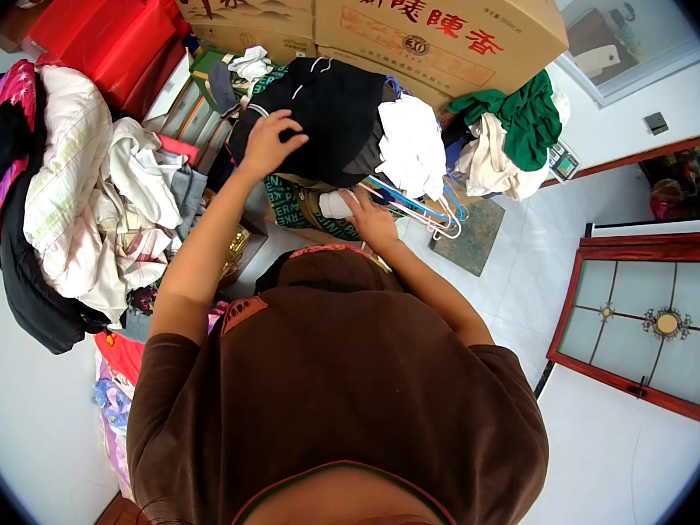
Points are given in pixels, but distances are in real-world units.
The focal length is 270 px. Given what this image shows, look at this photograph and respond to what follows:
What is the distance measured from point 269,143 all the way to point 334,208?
0.726ft

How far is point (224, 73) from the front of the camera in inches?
22.10

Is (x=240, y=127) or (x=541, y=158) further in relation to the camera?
(x=541, y=158)

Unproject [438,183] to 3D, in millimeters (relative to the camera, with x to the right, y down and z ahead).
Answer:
(202, -178, 569)

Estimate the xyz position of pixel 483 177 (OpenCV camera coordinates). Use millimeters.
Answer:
(333, -205, 584)

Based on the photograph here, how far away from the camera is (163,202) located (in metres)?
0.545

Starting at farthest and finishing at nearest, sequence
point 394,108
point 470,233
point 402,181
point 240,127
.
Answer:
1. point 470,233
2. point 402,181
3. point 394,108
4. point 240,127

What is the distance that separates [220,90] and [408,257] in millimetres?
677

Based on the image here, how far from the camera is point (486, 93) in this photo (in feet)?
1.439

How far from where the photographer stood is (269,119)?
1.346ft

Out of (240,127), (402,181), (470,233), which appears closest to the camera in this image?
(240,127)

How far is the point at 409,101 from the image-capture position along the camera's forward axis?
50.4 centimetres

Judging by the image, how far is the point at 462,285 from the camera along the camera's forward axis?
147.7cm

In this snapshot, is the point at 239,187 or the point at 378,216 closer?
the point at 239,187

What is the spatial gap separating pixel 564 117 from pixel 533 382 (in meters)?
2.206

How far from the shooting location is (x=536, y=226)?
5.182 ft

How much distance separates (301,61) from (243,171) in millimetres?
313

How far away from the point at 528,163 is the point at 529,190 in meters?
0.081

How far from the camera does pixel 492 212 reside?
1408 millimetres

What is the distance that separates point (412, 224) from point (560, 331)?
1537 millimetres

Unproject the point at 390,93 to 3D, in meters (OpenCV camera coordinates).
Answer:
(0.091, -0.368, 0.501)

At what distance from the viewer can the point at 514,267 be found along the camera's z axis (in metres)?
1.534
